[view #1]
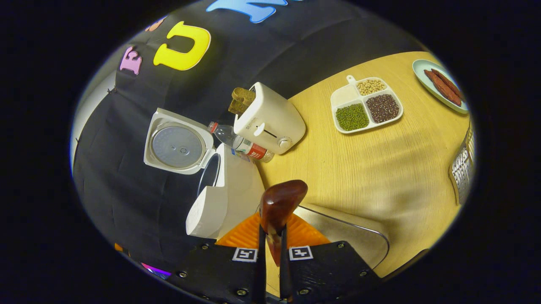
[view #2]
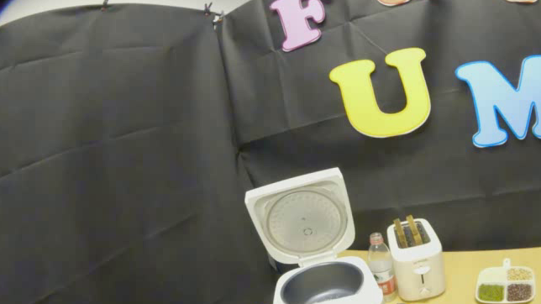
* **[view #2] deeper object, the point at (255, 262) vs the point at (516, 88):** the point at (255, 262)
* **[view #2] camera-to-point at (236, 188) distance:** 123.3 centimetres
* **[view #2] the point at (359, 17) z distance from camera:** 88.4 centimetres
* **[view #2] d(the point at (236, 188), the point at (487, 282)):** 108.2 centimetres
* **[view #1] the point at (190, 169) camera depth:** 44.7 centimetres
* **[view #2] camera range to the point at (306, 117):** 108.4 centimetres
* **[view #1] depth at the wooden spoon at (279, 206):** 8.0 centimetres
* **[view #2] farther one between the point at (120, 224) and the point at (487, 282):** the point at (120, 224)
